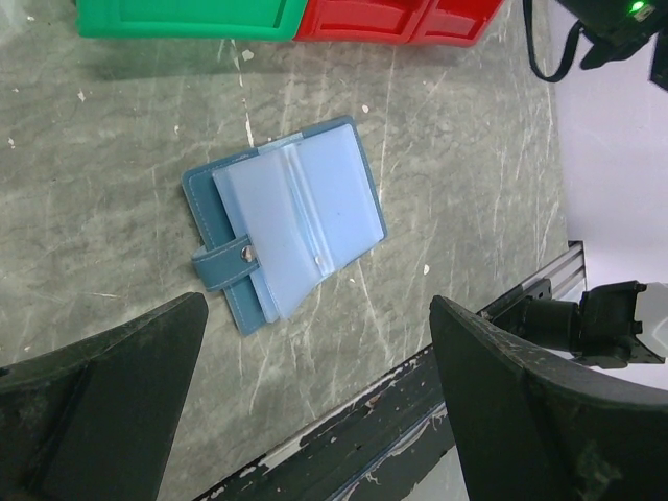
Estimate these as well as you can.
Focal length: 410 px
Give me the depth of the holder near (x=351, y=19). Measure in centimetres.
26.7

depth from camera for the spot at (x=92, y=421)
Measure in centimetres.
8.3

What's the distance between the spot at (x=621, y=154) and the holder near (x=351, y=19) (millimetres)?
606

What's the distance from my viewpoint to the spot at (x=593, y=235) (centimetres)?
71.9

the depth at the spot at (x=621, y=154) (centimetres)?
66.1

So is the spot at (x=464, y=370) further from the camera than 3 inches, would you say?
Yep.

